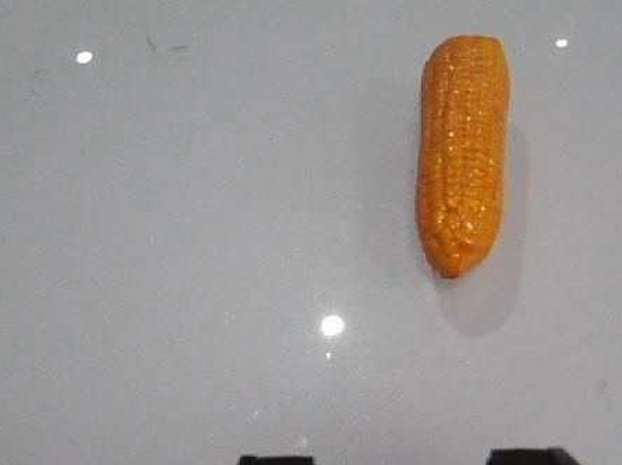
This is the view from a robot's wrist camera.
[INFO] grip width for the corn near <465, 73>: 1.5 in
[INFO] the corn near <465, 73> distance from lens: 12.9 in
